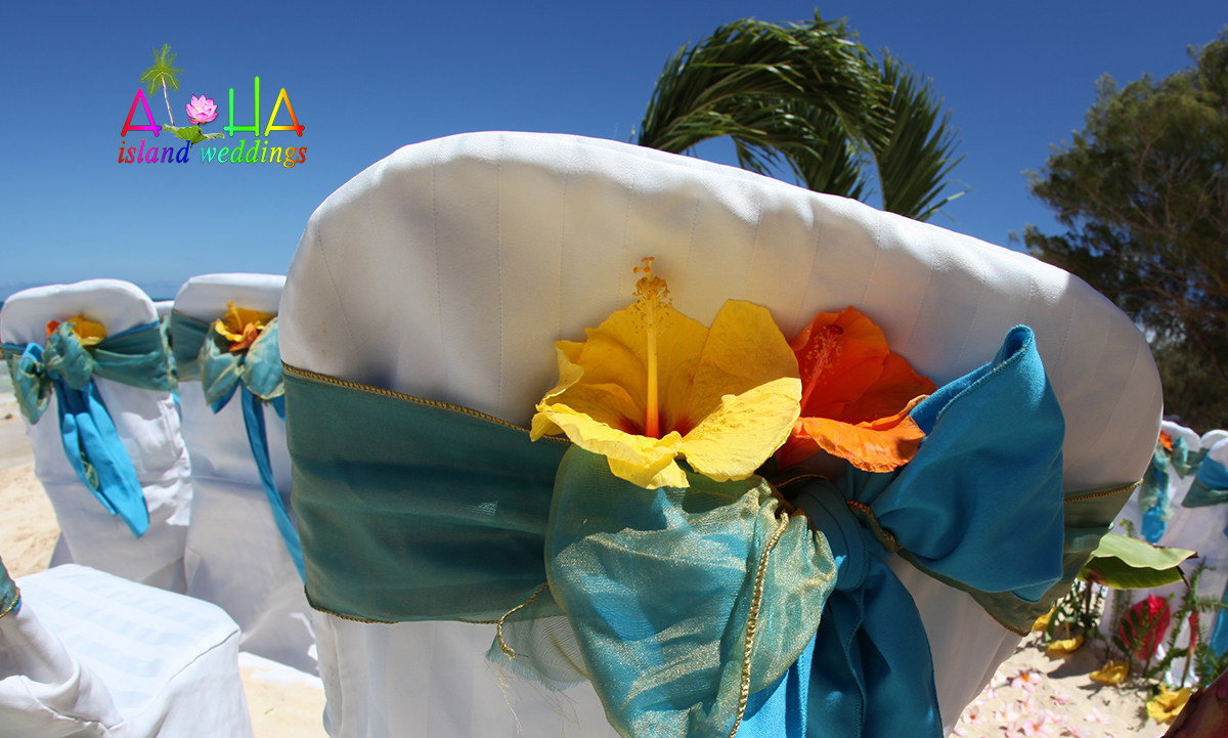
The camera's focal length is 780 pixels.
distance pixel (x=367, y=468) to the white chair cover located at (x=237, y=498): 1.33 m
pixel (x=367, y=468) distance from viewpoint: 0.63 m
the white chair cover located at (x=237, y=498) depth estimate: 1.77 m
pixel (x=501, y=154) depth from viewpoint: 0.58 m
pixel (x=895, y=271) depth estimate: 0.62 m
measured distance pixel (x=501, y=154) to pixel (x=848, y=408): 0.34 m
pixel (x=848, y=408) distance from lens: 0.64 m
